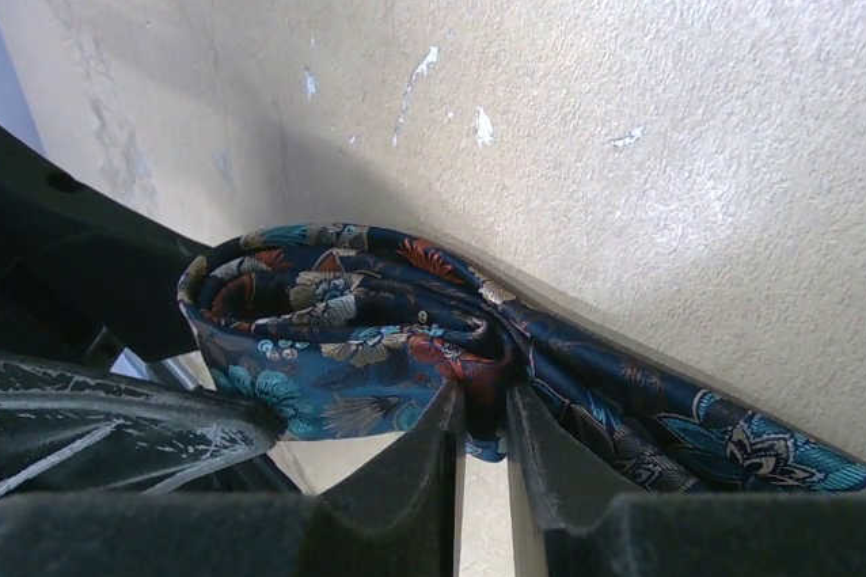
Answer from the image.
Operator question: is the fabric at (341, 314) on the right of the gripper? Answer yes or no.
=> No.
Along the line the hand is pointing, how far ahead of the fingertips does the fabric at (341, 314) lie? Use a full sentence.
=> In the gripper's forward direction, the gap from the tips to the fabric at (341, 314) measures 1.1cm.
